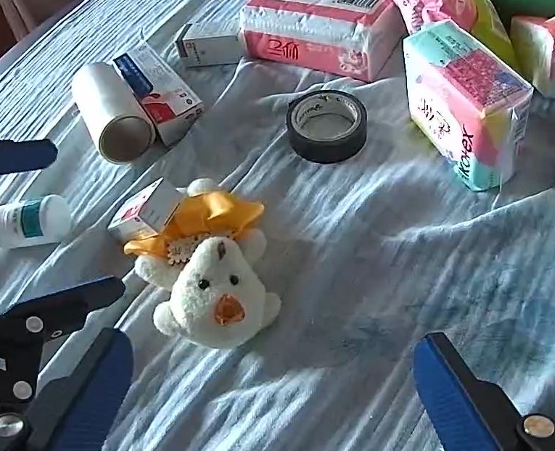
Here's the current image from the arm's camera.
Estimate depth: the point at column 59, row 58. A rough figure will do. 46 centimetres
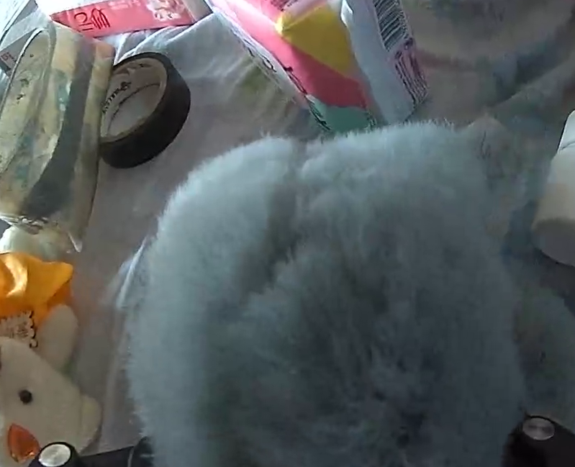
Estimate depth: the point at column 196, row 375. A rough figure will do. 8 centimetres
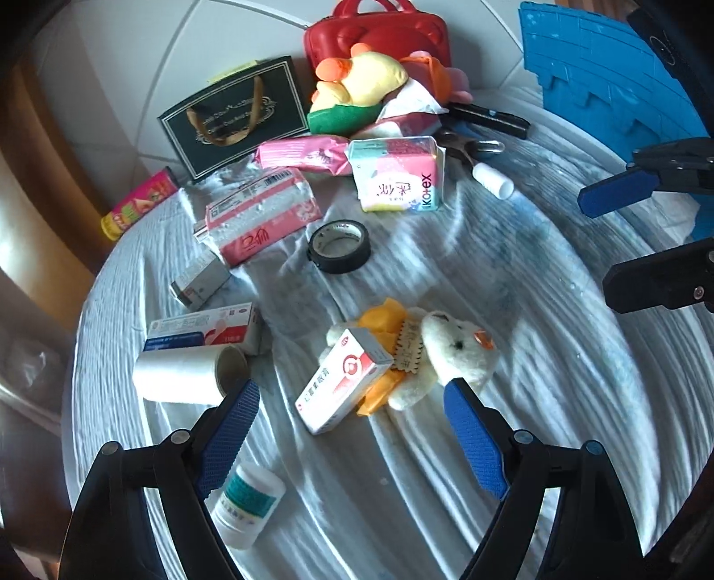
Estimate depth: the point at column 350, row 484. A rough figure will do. 14 centimetres
